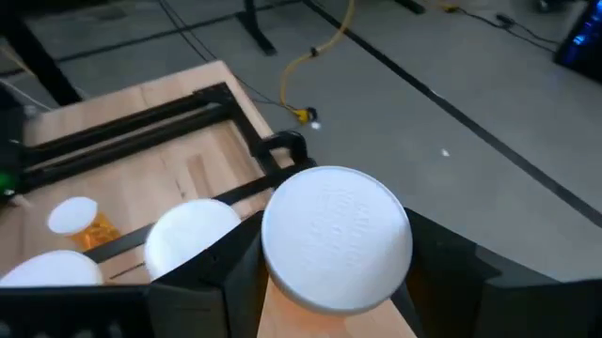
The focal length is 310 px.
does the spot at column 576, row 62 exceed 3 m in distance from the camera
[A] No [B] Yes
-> A
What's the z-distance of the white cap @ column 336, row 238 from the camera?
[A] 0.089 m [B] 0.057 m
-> A
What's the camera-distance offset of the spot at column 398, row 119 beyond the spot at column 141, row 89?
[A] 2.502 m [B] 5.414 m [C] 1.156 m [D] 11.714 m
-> C
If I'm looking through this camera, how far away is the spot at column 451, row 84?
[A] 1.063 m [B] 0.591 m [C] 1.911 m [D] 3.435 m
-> C
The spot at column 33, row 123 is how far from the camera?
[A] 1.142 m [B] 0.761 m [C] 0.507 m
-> C
